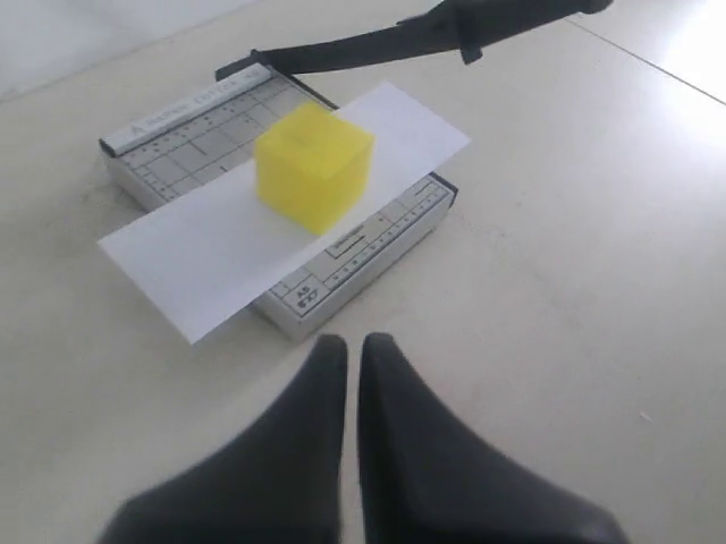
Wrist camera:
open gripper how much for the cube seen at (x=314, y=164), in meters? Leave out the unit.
0.090
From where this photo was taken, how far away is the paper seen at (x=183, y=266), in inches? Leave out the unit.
15.2
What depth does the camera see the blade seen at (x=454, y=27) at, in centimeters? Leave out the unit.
38.7
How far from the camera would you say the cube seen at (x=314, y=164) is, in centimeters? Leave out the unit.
37.6
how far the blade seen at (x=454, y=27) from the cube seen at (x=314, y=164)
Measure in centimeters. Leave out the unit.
13.6
